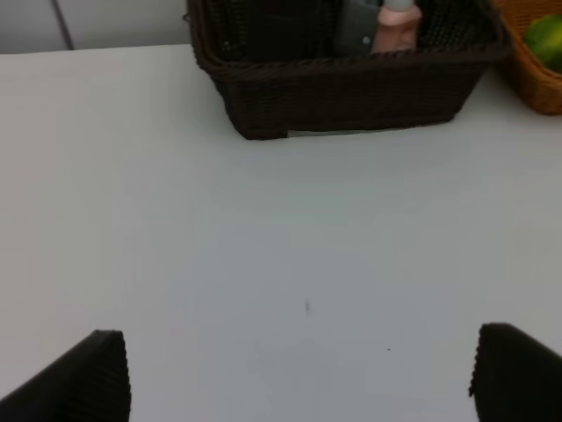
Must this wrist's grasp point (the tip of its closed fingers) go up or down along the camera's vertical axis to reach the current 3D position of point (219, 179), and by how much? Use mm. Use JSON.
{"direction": "up", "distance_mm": 63}

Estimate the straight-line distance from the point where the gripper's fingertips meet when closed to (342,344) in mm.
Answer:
282

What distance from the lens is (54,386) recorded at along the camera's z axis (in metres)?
0.09

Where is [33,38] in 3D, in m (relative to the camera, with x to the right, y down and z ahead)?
(-0.305, -0.213, 0.652)

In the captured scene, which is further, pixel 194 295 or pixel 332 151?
pixel 332 151

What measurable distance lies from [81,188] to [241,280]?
180mm

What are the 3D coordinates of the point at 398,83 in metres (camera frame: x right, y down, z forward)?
(0.103, -0.120, 0.491)

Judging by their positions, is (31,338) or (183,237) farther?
(183,237)

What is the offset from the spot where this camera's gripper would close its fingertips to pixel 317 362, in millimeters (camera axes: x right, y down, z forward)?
(19, 77, 262)

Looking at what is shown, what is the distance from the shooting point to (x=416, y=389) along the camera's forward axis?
375 mm

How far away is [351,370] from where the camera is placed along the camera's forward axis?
15.06 inches

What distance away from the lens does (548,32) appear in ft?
1.80

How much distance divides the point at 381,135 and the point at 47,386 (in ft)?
1.60

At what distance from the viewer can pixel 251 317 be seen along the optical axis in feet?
1.34

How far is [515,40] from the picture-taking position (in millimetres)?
549

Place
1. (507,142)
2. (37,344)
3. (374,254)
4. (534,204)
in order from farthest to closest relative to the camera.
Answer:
(507,142)
(534,204)
(374,254)
(37,344)

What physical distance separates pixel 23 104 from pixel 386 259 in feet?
1.34

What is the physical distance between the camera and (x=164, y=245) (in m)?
0.45

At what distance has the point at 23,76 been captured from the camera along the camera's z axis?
594mm

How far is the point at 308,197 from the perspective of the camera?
490 mm

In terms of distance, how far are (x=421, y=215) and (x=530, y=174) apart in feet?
0.41

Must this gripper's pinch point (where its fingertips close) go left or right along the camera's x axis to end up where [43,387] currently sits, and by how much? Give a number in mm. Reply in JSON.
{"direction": "left", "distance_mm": 46}

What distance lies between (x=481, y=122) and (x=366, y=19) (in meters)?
0.16

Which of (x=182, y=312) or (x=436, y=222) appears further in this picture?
(x=436, y=222)

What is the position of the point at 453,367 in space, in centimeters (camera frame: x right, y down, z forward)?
(12.1, 11.0, 38.6)

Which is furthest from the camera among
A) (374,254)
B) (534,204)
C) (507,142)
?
(507,142)
